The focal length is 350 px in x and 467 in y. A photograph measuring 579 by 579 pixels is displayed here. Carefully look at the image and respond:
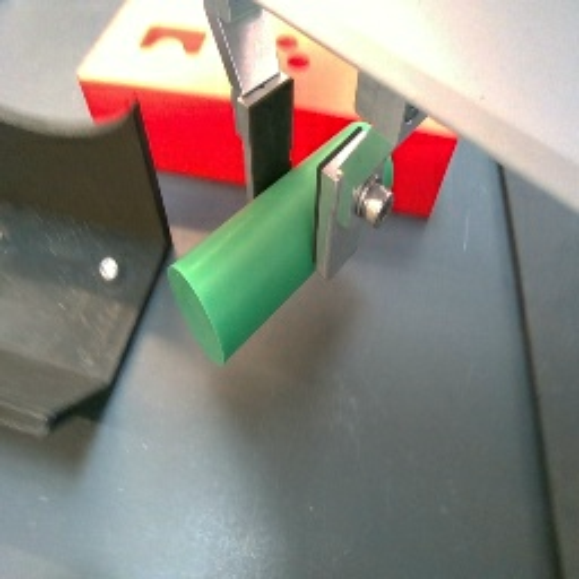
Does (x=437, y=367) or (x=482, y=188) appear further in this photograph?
(x=482, y=188)

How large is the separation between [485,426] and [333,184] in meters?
0.128

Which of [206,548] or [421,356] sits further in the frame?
[421,356]

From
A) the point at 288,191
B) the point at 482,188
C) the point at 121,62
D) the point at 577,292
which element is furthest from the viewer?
the point at 482,188

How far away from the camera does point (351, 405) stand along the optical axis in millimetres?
175

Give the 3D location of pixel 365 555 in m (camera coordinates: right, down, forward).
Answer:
(0.034, 0.083, 0.146)

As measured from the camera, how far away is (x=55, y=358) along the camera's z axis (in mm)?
174

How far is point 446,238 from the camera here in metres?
0.228

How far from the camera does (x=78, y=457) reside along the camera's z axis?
0.160 metres

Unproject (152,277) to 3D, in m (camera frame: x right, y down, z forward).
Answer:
(-0.074, -0.005, 0.200)

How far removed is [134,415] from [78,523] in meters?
0.039

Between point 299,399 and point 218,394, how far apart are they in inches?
1.60

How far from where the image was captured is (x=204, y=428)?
168mm

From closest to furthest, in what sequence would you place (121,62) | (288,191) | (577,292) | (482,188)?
(288,191)
(577,292)
(121,62)
(482,188)

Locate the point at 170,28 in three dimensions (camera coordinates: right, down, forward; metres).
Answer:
(-0.078, -0.136, 0.242)

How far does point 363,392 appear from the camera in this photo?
0.178 meters

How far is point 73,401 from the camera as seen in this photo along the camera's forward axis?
14.6 centimetres

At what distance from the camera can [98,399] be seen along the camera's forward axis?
0.172 metres

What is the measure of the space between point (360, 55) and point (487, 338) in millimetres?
171

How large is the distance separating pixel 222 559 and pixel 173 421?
52mm

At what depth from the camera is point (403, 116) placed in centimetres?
8.7
